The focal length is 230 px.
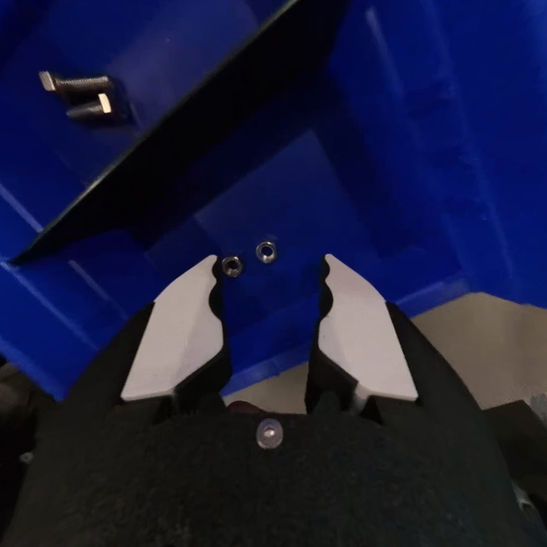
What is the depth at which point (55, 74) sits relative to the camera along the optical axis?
5.41 inches

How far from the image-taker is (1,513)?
1002 mm

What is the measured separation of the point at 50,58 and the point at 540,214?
26.3cm

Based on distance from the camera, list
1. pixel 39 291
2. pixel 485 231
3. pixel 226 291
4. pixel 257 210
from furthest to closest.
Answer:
pixel 226 291 > pixel 257 210 > pixel 39 291 > pixel 485 231

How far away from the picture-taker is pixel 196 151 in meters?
0.143

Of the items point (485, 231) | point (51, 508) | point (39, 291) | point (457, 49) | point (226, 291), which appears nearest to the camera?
point (51, 508)

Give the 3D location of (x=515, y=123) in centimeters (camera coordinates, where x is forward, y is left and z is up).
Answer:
(6.5, -6.8, 4.2)

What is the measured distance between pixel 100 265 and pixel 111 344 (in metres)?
0.110

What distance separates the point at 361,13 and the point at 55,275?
0.194 meters

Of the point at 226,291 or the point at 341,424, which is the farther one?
the point at 226,291

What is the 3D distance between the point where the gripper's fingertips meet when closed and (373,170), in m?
0.089

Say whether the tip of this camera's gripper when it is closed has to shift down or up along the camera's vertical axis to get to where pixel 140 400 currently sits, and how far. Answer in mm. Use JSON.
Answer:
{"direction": "down", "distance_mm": 42}

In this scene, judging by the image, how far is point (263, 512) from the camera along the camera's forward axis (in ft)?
0.128

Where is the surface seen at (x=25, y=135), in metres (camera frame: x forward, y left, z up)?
(0.153, 0.165, 0.092)

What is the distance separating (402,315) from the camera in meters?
0.085

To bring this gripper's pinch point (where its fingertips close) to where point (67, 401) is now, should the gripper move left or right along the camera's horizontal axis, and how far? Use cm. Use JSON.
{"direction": "left", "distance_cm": 5.1}

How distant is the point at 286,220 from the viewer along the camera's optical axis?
0.170 m

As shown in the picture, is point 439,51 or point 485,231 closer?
point 439,51

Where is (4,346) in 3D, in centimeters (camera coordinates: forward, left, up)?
(10.4, 12.2, -3.3)

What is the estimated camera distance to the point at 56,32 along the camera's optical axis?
0.456 ft

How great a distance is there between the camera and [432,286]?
0.131 m

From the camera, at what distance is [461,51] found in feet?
0.217

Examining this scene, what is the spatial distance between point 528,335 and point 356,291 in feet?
0.674

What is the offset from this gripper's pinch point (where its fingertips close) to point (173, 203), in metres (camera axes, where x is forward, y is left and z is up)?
(0.029, 0.074, 0.043)

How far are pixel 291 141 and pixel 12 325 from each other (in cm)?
18.0

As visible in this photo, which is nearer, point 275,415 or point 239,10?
point 275,415

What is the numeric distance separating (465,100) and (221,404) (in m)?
0.116
